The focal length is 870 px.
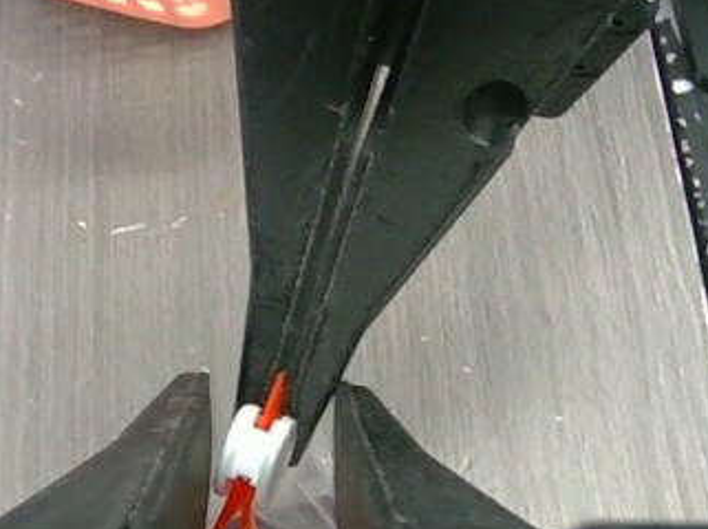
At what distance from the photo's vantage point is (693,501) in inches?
14.37

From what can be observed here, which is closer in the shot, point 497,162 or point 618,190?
point 497,162

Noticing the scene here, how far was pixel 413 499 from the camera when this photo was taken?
0.299 ft

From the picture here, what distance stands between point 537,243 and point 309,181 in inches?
11.84

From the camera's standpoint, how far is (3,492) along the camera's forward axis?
0.387 m

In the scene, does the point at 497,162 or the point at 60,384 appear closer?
the point at 497,162

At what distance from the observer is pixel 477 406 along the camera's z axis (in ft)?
1.264

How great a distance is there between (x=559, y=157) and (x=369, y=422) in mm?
327

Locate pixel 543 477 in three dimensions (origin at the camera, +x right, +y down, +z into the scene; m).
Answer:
(0.080, 0.091, 0.373)

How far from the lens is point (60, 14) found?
48.0 centimetres

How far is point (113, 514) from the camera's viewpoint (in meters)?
0.085

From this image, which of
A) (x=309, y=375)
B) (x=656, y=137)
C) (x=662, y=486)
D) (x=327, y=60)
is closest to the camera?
(x=327, y=60)

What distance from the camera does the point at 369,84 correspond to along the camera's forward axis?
11.5 centimetres

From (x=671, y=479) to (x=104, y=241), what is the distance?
0.284 meters

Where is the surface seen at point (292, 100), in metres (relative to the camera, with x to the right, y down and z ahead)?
(-0.008, -0.022, 0.116)

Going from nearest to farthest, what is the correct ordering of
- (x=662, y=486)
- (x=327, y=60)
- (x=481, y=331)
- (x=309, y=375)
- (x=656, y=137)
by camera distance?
(x=327, y=60) → (x=309, y=375) → (x=662, y=486) → (x=481, y=331) → (x=656, y=137)

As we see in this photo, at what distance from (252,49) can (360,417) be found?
0.170 feet

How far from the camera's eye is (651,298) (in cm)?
39.7

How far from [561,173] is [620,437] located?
127 mm

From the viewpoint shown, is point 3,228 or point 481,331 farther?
point 3,228

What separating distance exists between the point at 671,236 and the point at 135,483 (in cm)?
35.6

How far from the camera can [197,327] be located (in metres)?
0.408

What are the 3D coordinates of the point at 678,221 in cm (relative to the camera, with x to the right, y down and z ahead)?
(14.7, -1.9, 40.8)
